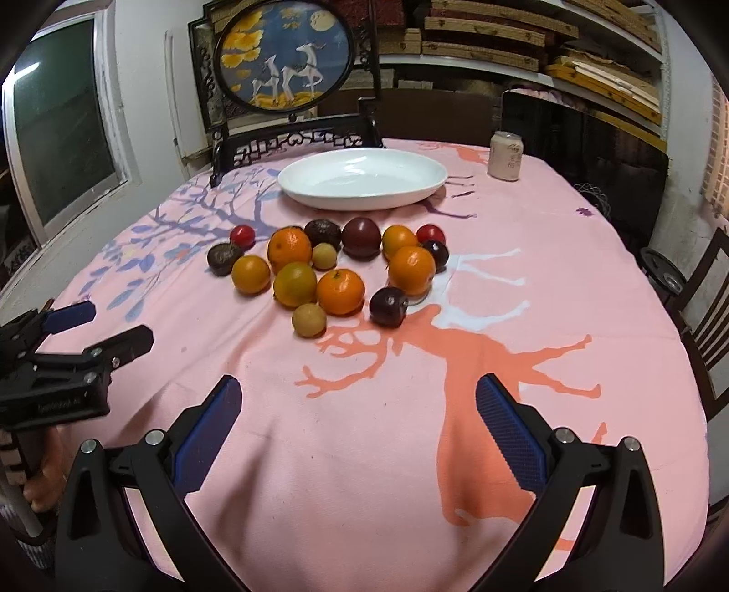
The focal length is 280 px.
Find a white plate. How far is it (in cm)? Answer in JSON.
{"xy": [347, 179], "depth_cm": 43.7}
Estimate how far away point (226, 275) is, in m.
0.273
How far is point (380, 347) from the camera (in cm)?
19.7
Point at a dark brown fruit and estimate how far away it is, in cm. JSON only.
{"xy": [360, 235], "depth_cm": 26.1}
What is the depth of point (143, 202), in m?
1.029
